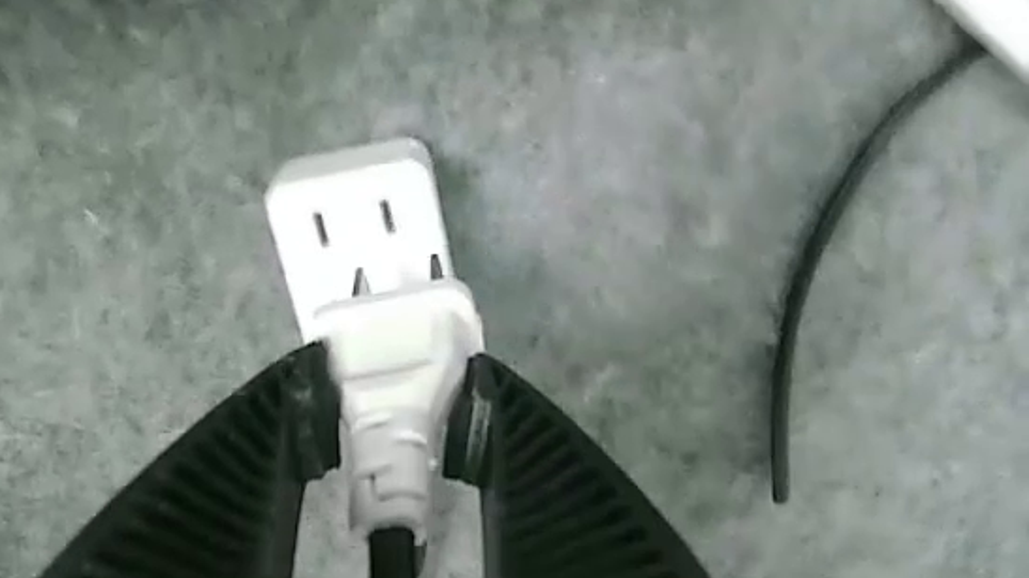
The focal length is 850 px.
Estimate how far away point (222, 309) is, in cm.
17.6
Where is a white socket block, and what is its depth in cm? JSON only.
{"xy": [358, 217], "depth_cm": 15.0}
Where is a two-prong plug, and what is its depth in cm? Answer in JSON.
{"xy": [384, 328], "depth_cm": 12.7}
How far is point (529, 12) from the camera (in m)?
0.157
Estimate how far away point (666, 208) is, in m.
0.174
